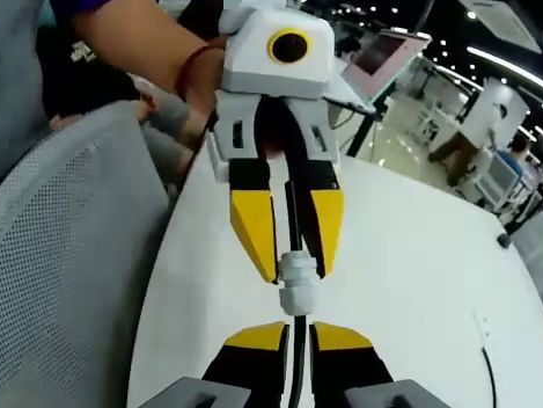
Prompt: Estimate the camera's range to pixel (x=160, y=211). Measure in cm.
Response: ~33.2 centimetres

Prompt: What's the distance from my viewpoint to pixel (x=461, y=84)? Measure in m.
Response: ~3.971 metres

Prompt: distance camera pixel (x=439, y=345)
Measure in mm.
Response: ~279 millimetres

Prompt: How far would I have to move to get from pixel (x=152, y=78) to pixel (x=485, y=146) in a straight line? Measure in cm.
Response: ~391.6 centimetres

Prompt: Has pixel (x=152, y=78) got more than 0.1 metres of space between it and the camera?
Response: yes

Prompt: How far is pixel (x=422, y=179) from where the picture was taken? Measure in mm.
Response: ~2887 millimetres

